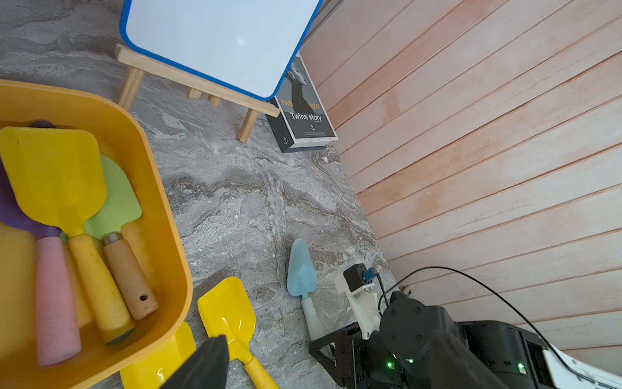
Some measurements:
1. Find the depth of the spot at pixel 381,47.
663 millimetres.
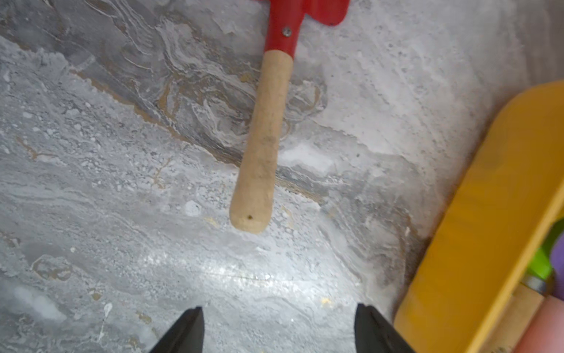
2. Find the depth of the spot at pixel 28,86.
128 millimetres.
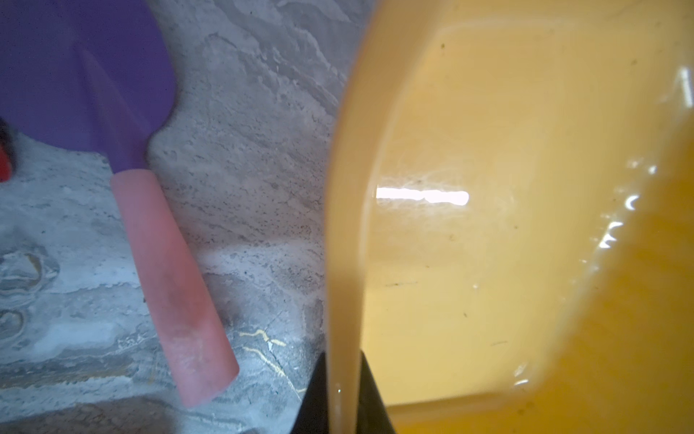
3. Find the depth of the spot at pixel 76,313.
122 millimetres.
